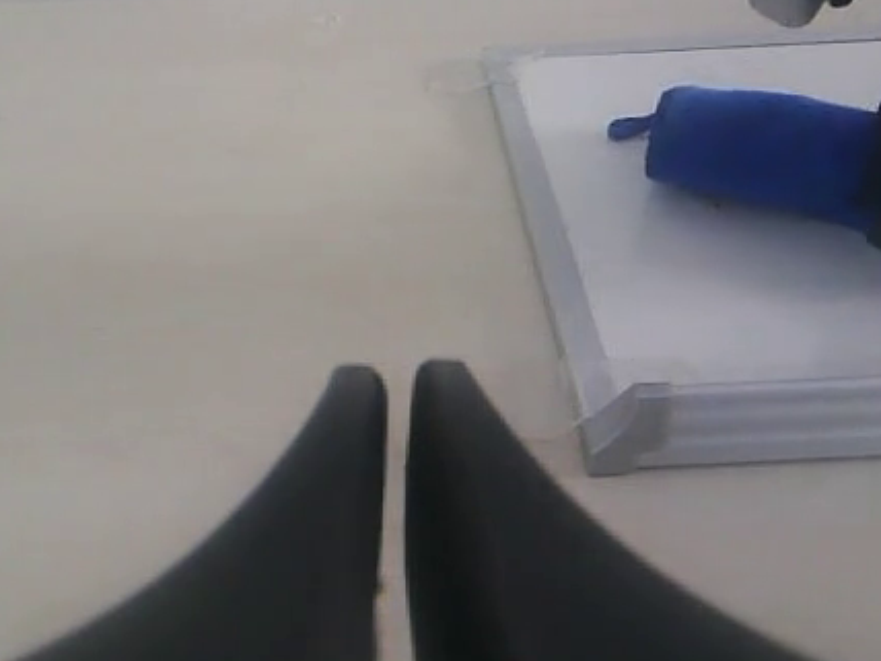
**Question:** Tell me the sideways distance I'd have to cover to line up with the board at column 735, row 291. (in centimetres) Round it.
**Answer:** 13 cm right

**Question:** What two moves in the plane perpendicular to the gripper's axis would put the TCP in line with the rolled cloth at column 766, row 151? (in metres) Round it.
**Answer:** 0.15 m right / 0.05 m down

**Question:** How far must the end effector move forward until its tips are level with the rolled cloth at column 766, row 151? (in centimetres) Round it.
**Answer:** about 30 cm

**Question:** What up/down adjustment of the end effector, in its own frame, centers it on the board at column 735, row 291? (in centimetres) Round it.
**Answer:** 10 cm down

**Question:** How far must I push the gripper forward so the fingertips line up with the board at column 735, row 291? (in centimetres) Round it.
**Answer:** about 26 cm

